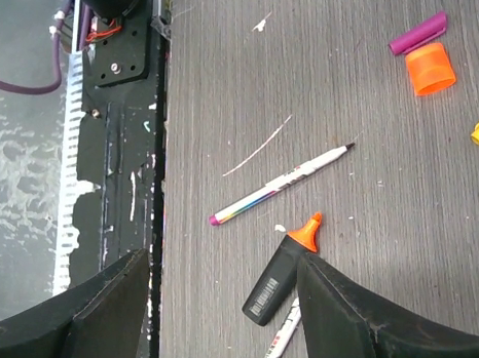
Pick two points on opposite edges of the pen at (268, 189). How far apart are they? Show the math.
Physical span ≈ 13.5 cm
Endpoints: (210, 222), (354, 142)
Span in pixels = √((354 - 210)² + (222 - 142)²) = 165 px
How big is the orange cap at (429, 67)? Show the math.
Physical span ≈ 3.4 cm
Endpoints: (422, 46), (437, 91)
Span in pixels = √((437 - 422)² + (91 - 46)²) = 47 px
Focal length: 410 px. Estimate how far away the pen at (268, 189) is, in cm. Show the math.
Depth = focal length · physical span / span in pixels = 410 · 13.5 / 165 = 33.5 cm
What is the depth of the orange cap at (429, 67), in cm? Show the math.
Depth = focal length · physical span / span in pixels = 410 · 3.4 / 47 = 29.7 cm
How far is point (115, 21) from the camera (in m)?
0.432
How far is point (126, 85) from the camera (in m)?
0.428
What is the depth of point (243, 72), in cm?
37.1
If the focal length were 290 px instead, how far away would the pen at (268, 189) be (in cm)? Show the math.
Depth = focal length · physical span / span in pixels = 290 · 13.5 / 165 = 23.7 cm
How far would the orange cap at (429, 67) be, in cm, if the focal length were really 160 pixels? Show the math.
Depth = focal length · physical span / span in pixels = 160 · 3.4 / 47 = 11.6 cm
